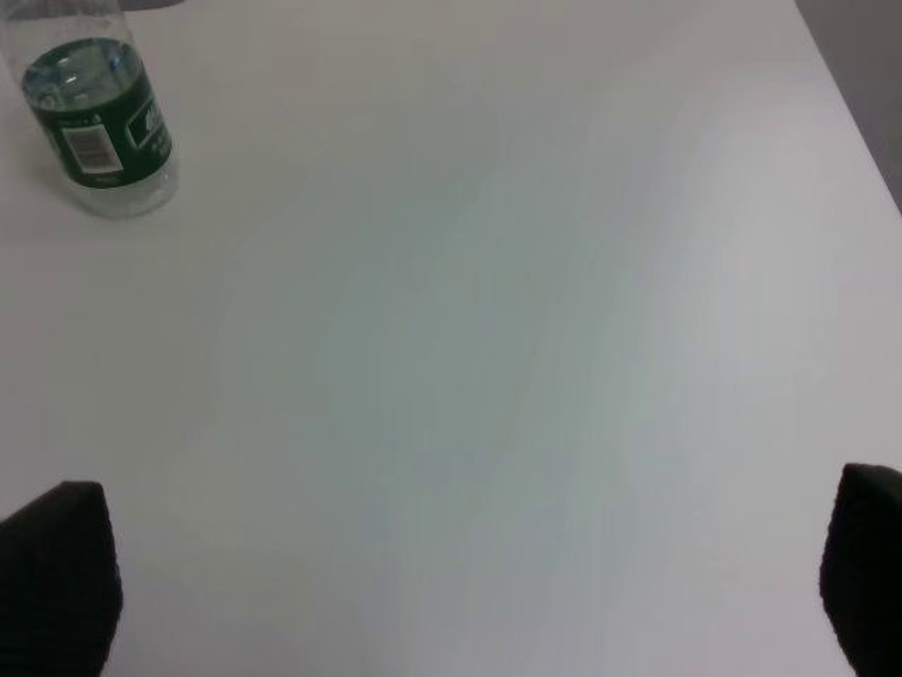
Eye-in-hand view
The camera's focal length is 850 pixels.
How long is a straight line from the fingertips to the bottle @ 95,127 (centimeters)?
Approximately 35.7 cm.
